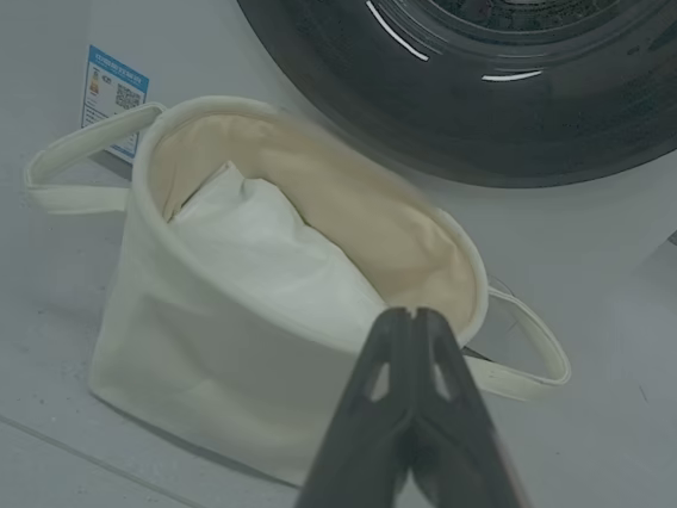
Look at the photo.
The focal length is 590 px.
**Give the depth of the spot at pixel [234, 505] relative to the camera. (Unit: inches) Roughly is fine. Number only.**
21

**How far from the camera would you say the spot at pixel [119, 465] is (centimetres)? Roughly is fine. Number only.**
52

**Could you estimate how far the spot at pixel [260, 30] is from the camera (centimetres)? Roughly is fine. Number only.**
53

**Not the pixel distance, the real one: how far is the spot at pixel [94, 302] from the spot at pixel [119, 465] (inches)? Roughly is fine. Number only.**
7

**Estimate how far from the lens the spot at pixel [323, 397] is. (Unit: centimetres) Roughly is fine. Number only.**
46

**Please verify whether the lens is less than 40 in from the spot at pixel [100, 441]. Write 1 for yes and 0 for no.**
1

